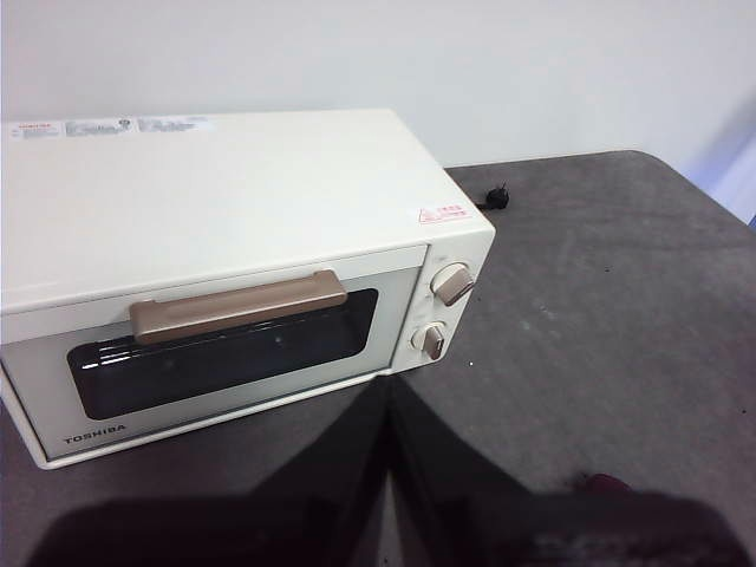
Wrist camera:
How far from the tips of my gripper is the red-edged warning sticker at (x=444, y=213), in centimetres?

32.6

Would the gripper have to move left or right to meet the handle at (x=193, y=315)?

left

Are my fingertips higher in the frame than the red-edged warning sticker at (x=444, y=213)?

no

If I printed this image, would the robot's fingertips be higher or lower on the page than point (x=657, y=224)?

lower

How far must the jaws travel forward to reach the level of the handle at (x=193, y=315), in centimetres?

19.6

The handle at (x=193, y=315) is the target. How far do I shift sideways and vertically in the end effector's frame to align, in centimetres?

left 11.9, down 6.2

